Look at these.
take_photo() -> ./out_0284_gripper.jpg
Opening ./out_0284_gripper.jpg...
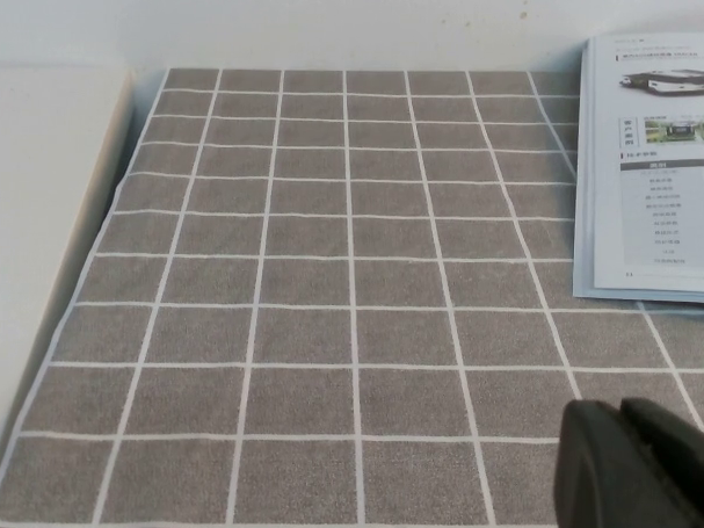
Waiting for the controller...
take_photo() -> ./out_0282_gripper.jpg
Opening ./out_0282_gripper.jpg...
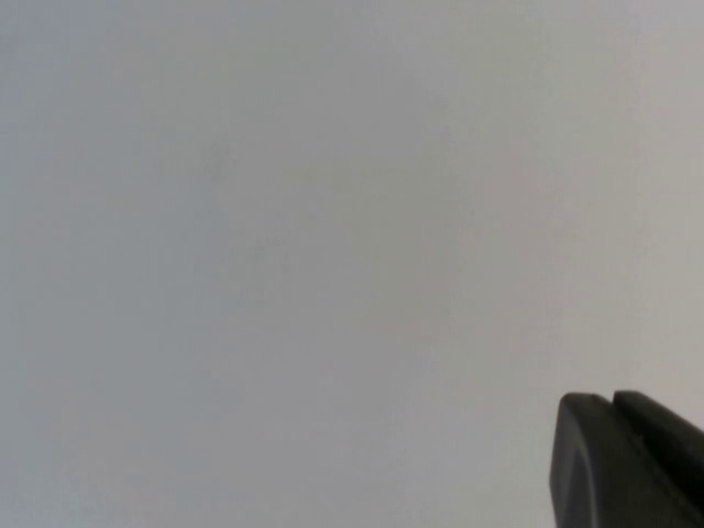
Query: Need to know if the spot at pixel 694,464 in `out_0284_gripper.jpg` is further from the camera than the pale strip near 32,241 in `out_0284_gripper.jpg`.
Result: nope
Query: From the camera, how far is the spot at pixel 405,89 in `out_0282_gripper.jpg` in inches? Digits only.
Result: 14.0
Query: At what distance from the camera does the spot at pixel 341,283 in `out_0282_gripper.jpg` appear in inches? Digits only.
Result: 14.4
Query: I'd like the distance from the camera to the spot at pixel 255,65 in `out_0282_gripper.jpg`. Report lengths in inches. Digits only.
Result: 13.9
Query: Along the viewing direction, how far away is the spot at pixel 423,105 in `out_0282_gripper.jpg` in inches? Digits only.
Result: 14.0
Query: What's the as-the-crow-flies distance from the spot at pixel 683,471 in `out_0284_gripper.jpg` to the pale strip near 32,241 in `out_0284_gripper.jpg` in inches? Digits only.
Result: 15.4
